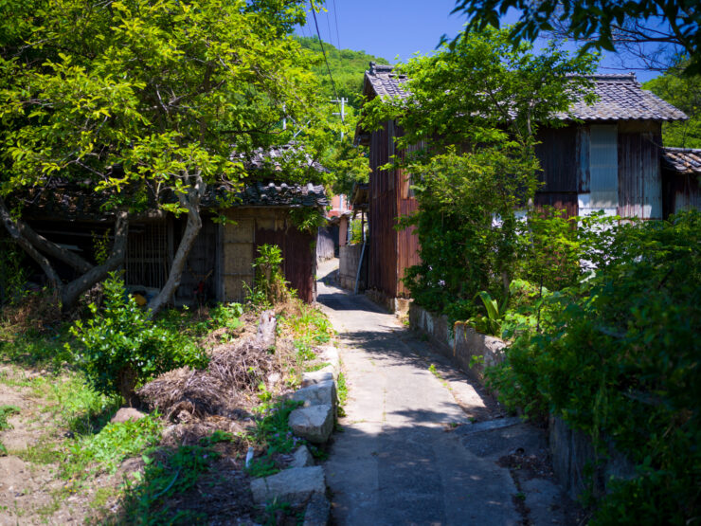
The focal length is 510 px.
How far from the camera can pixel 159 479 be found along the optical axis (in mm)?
3957

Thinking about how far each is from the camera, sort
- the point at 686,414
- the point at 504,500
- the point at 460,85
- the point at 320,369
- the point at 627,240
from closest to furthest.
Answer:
the point at 686,414 → the point at 504,500 → the point at 627,240 → the point at 320,369 → the point at 460,85

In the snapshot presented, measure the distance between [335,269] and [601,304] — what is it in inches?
1089

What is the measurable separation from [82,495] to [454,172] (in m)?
6.29

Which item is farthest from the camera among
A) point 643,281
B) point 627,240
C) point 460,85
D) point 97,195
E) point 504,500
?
point 97,195

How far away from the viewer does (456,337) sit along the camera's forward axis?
26.8ft

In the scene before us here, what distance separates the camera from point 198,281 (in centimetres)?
1198

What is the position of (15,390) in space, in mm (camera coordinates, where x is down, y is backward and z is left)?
(1677, -6703, 4391)

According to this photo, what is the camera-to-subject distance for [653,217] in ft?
46.9

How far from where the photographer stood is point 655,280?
310cm

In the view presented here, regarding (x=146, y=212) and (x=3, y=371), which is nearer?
(x=3, y=371)

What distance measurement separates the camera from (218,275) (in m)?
11.7

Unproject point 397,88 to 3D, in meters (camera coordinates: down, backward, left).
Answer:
(-5.15, -15.12, -1.39)

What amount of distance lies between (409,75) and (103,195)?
22.6 ft

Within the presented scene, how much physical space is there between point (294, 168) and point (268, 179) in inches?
57.0

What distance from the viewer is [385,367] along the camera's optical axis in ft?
26.4

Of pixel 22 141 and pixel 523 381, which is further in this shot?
pixel 22 141

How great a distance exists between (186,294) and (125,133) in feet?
15.6

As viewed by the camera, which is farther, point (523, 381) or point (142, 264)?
point (142, 264)

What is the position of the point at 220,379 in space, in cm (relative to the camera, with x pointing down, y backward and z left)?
(134, -586, 149)

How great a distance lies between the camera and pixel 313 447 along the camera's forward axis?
15.6 feet

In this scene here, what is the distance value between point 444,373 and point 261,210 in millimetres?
5813

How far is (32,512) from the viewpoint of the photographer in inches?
158
